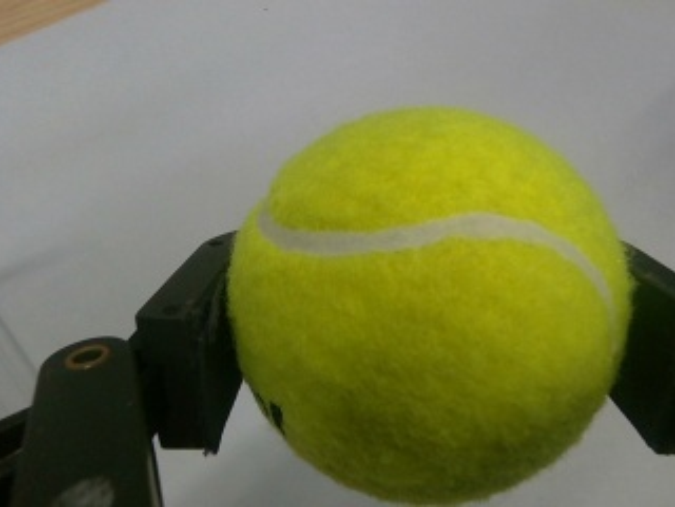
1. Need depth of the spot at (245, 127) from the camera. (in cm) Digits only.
25.4
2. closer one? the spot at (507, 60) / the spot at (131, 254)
spot at (131, 254)
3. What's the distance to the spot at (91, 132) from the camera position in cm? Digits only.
24.1
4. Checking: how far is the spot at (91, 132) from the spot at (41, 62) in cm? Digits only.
5.3
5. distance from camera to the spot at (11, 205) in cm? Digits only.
22.2
